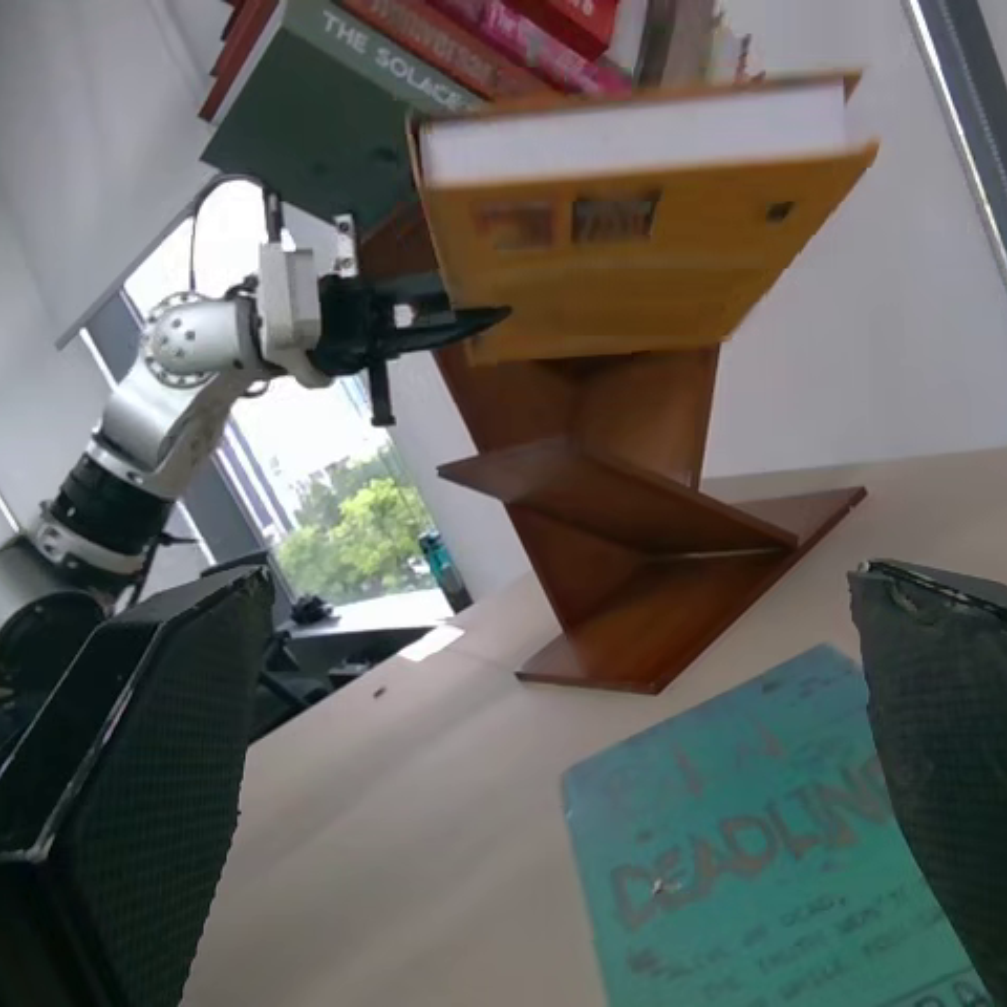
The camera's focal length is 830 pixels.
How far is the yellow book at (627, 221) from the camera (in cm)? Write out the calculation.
Real size ≈ 17.0 cm
Opposite edges: (432, 238), (837, 204)
Size in pixels = √((837 - 432)² + (238 - 204)²) = 406 px
Depth = focal length · real size / size in pixels = 830 · 17.0 / 406 = 34.8 cm
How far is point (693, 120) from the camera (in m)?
0.31
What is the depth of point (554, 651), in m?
0.67
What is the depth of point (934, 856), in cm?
8.3
